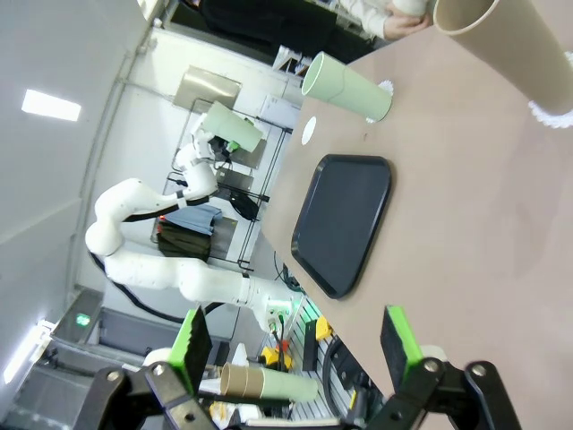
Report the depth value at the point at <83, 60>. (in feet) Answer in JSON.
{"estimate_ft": 7.6}

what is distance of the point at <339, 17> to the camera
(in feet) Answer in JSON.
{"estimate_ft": 9.1}

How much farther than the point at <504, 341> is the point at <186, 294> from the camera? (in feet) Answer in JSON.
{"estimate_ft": 2.3}

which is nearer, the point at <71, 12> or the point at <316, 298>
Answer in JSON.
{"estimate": "point at <316, 298>"}

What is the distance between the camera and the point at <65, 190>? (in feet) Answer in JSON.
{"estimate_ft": 10.0}

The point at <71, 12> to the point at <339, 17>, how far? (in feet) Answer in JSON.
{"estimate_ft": 8.1}

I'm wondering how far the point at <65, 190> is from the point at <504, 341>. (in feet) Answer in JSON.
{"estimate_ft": 13.0}

